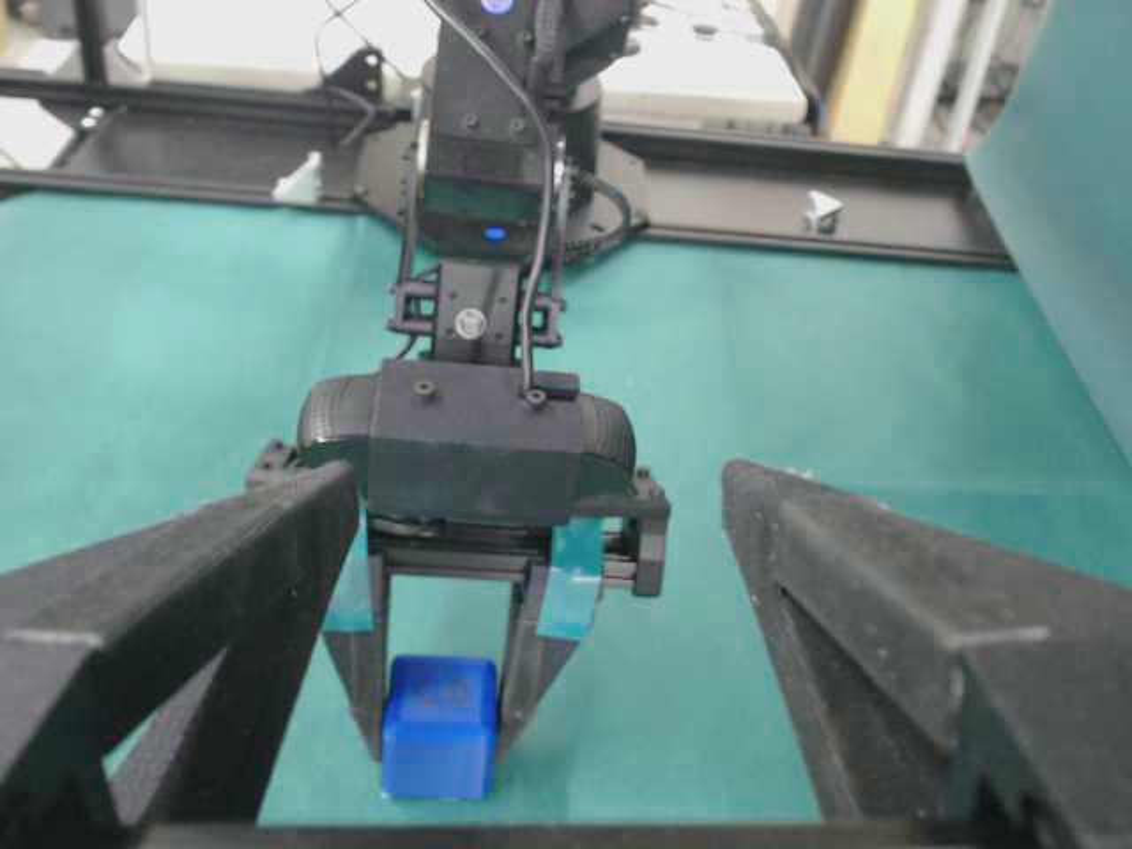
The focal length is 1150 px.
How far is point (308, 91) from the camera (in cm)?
84.9
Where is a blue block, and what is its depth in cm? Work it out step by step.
Pixel: (437, 726)
Endpoints: (440, 657), (440, 798)
Span in the image = 798 - 657 = 141 px
Real span ~ 5.0 cm
Distance from the camera = focal length * real span / span in the image = 1150 * 5.0 / 141 = 40.8 cm
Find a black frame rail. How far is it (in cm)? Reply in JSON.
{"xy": [761, 179], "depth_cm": 84.0}
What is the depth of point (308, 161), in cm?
74.3
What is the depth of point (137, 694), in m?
0.10
